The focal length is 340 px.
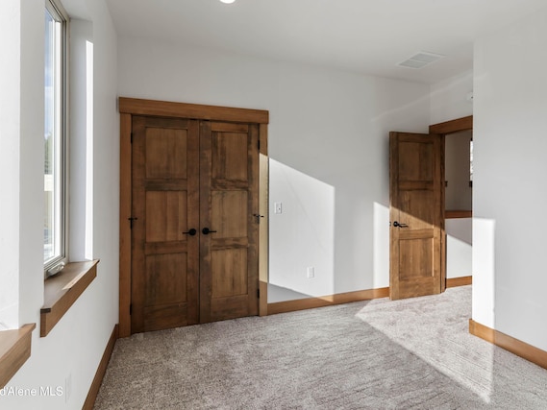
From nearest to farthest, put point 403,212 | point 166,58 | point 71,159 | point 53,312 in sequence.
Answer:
point 53,312, point 71,159, point 166,58, point 403,212

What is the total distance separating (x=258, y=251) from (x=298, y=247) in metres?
0.48

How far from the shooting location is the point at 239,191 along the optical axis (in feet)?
11.9

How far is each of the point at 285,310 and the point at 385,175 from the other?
209cm

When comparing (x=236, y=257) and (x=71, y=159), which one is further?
(x=236, y=257)

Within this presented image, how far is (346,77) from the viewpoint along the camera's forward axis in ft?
13.6

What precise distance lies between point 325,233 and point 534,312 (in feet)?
6.61

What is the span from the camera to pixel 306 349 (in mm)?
2897

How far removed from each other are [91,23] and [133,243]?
1.89m

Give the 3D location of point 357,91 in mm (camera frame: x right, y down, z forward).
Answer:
(1026, -1391, 4191)

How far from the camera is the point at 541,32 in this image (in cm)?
269

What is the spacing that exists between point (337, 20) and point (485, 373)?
3.02 meters

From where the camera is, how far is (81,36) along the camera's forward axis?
2076mm

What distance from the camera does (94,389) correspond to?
2.16 meters

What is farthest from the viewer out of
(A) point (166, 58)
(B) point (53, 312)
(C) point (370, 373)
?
(A) point (166, 58)

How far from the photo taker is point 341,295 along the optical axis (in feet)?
13.4

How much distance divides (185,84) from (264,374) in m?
2.73

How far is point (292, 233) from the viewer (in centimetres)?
385

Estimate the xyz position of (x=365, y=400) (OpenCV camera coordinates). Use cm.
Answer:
(59, 125, 218)

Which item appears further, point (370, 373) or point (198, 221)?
point (198, 221)

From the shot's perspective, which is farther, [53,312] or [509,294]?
[509,294]

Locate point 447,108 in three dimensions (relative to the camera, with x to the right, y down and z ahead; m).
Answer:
(2.21, -1.22, 4.34)

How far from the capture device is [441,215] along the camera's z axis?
14.8 feet
